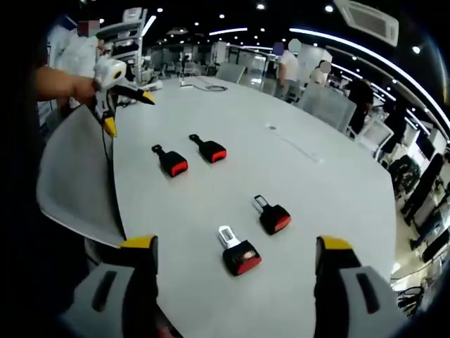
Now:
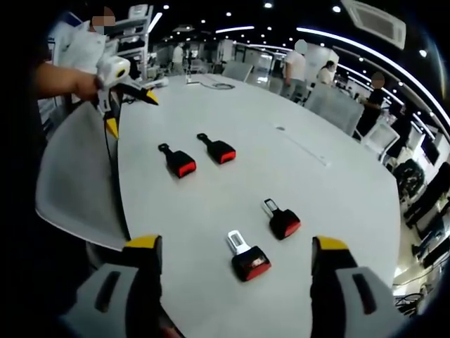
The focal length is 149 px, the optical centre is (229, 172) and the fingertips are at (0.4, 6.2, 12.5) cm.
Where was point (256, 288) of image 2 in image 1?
[248, 282]
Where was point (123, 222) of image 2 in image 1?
[119, 221]
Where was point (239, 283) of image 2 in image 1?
[231, 277]
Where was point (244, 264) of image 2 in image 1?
[234, 258]
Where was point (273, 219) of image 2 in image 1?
[263, 214]
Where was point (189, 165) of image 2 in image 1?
[181, 164]
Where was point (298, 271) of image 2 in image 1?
[290, 266]
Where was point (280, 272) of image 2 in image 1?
[272, 266]
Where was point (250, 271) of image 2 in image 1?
[241, 265]
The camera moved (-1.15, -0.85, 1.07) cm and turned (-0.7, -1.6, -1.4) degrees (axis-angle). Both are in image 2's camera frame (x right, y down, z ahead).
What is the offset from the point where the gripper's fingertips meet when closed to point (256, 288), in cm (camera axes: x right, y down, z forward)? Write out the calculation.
In image 1: (248, 282)
Lens distortion: too large to triangulate
Depth ≈ 18.1 cm
Right of the camera ≈ 4.3 cm
Down from the camera ≈ 18.3 cm
From the fingertips = (right, down, depth) - fingertips = (4.3, 18.3, 18.1) - (0.4, 6.2, 12.5) = (3.9, 12.1, 5.6) cm
Between the fingers? no
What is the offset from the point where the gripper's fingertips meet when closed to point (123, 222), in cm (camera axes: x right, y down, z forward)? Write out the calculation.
In image 1: (119, 221)
Lens distortion: too large to triangulate
Depth ≈ 23.1 cm
Right of the camera ≈ -21.2 cm
Down from the camera ≈ 9.9 cm
From the fingertips = (right, down, depth) - fingertips = (-21.2, 9.9, 23.1) - (0.4, 6.2, 12.5) = (-21.6, 3.7, 10.6) cm
Between the fingers? no
